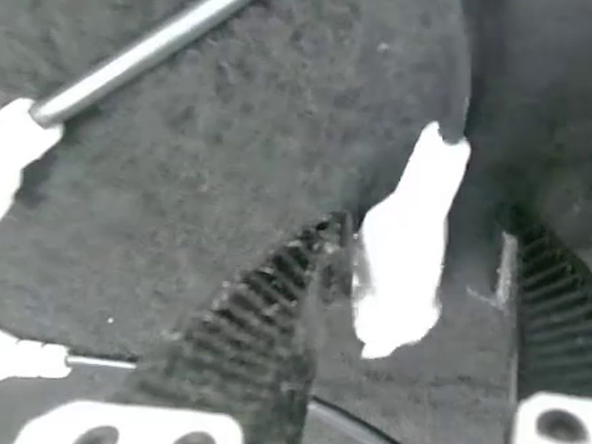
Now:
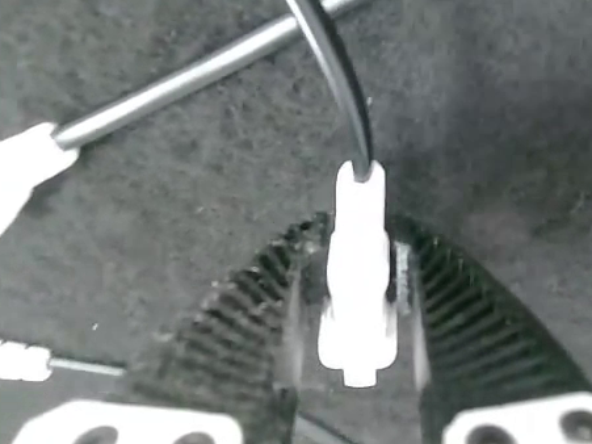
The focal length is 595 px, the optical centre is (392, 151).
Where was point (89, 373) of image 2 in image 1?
[110, 369]
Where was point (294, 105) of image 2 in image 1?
[297, 57]
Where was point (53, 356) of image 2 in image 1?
[70, 353]
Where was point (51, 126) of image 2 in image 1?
[28, 101]
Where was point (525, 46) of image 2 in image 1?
out of view
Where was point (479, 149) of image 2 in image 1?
[516, 97]
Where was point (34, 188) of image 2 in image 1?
[23, 172]
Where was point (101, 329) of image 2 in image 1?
[117, 322]
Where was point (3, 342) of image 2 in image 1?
[18, 340]
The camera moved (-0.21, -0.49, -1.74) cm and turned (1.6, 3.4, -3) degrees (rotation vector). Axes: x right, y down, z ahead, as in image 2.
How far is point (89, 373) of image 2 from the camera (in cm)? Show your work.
Same point in image 1: (110, 369)
Lens distortion: small
Without the rotation = (110, 369) rotated by (-1.6, -3.4, 3) degrees = (50, 379)
Shift in x = 50 − 89 = -39 px
Pixels from centre = 50 − 392 = -342 px
Depth = (focal length × move right − pixels from centre × move ahead) ÷ shift = (595 × (-0.21) − (-342) × (-1.74)) ÷ (-39) = (-124.95 − 595.08) ÷ (-39) = -720.03 ÷ (-39) = 18.5 cm
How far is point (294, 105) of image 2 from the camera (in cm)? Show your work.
Same point in image 1: (297, 57)
Lens distortion: small
Without the rotation = (297, 57) rotated by (-1.6, -3.4, 3) degrees = (266, 67)
Shift in y = 67 − 105 = -38 px
Pixels from centre = 67 − 151 = -84 px
Depth = (focal length × move down − pixels from centre × move ahead) ÷ shift = (595 × (-0.49) − (-84) × (-1.74)) ÷ (-38) = (-291.55 − 146.16) ÷ (-38) = -437.71 ÷ (-38) = 11.5 cm
